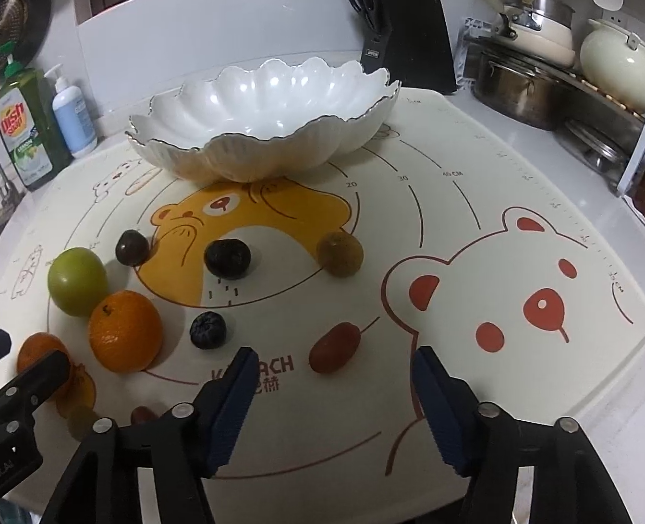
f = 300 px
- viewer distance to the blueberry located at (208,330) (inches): 5.7
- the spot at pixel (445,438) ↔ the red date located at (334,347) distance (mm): 84
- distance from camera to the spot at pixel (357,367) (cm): 14.3
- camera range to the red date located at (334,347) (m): 0.148
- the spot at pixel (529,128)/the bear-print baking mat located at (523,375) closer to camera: bear-print baking mat located at (523,375)
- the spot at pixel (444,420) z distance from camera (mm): 73
